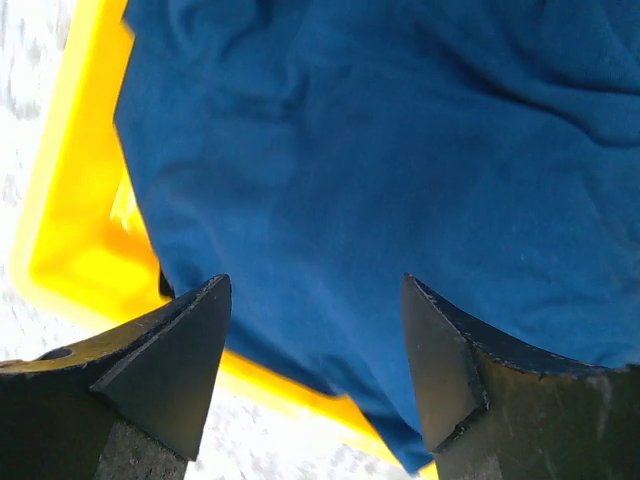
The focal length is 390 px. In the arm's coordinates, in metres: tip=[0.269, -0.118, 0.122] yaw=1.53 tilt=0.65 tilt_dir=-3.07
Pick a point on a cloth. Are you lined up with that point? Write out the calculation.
Cloth: at (323, 149)
Going straight down, the gripper lands at: (326, 254)
Offset right in the picture ≈ -0.002 m
Offset up in the picture ≈ 0.050 m
Picture right, in the arm's axes = (cos(yaw), sin(yaw)) = (cos(1.53), sin(1.53)) = (0.041, 0.999)
Picture up, in the arm's axes = (-sin(yaw), cos(yaw)) = (-0.999, 0.041)
Move = offset right × picture right + offset up × picture up = -0.002 × (0.041, 0.999) + 0.050 × (-0.999, 0.041) = (-0.050, 0.000) m
Target = tip + move = (0.269, -0.118) + (-0.050, 0.000) = (0.219, -0.118) m
Length of the move = √((-0.050)² + 0.000²) = 0.050 m
Lined up (within 0.02 m)? 0.050 ≥ 0.02, so no
